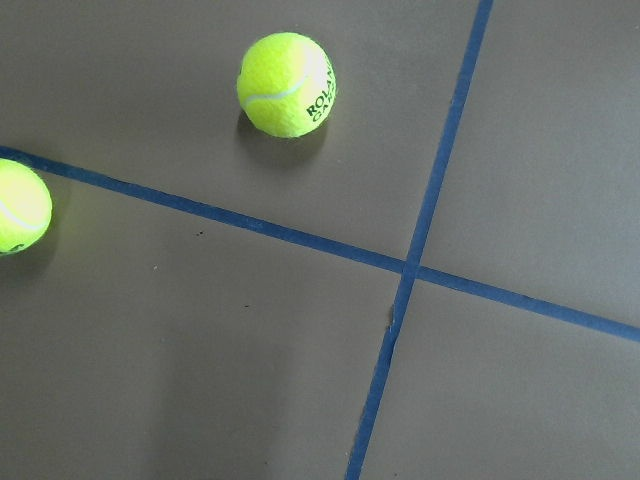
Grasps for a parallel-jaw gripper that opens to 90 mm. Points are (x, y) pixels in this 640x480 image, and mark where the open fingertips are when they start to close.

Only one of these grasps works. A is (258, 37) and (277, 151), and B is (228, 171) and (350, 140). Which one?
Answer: A

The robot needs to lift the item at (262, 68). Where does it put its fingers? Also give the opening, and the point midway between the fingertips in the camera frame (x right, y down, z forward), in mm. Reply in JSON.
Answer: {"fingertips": [[225, 104], [348, 76]], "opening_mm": 87, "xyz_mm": [-24, -102, 318]}

